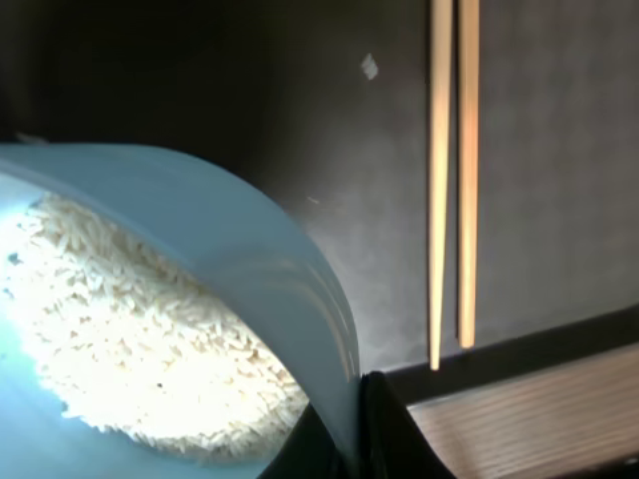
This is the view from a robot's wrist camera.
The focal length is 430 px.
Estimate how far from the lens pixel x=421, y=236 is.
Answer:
190 mm
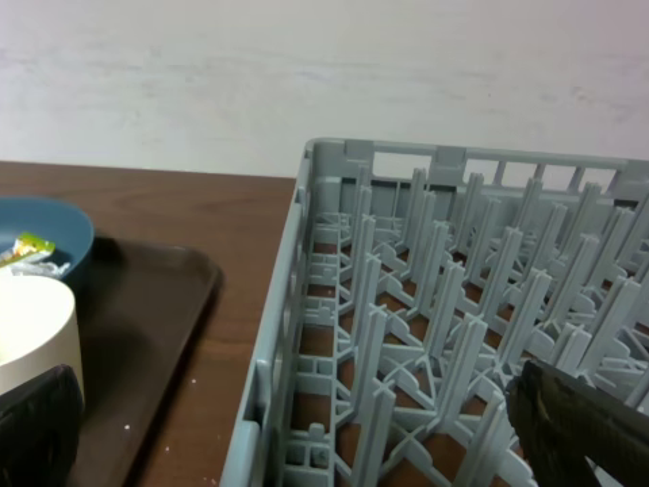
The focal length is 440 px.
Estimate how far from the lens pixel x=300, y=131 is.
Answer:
576 mm
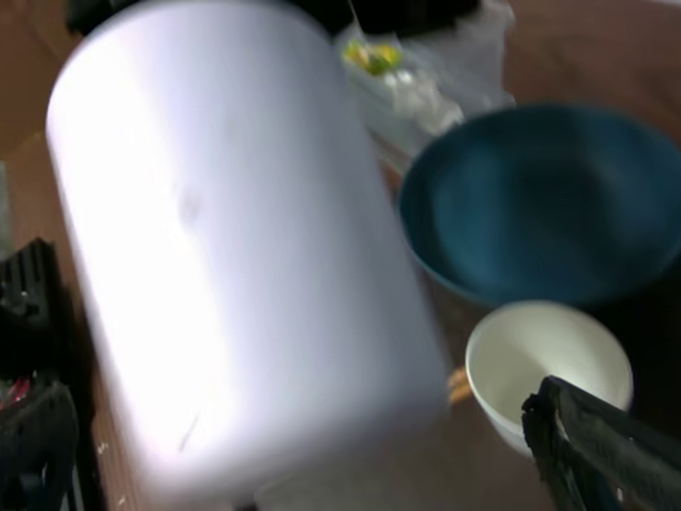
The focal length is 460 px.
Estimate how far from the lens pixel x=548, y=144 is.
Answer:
414 mm
